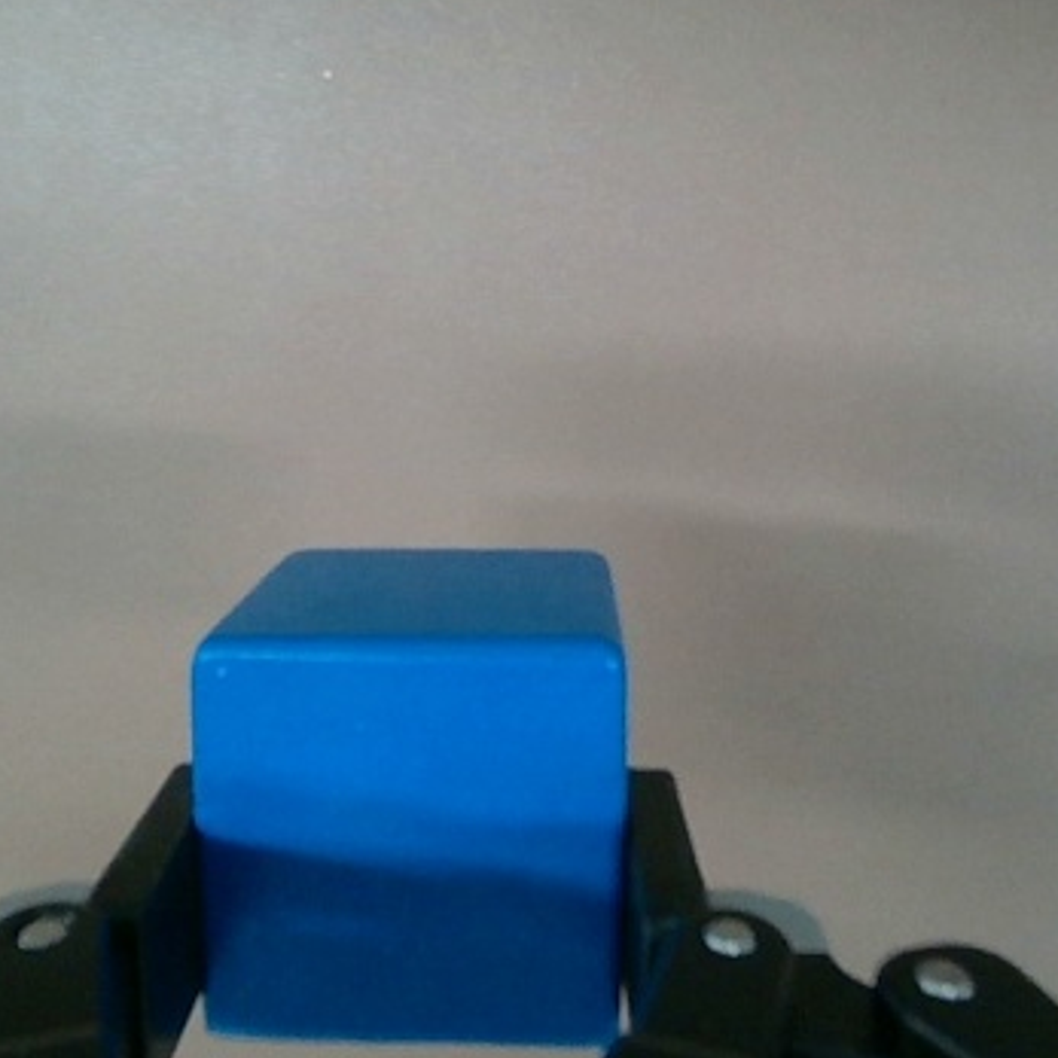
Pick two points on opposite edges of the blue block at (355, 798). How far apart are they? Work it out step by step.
True span: about 5.0 cm
Edge pixels: (196, 798), (626, 798)
Apparent span = 626 - 196 = 430 px
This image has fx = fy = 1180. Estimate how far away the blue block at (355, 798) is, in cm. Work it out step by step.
Depth = focal length * true span / apparent span = 1180 * 5.0 / 430 = 13.7 cm
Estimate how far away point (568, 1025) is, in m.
0.14
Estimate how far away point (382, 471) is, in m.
0.32
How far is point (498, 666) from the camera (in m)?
0.13
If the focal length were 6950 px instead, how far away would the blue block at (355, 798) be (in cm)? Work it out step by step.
Depth = focal length * true span / apparent span = 6950 * 5.0 / 430 = 80.8 cm
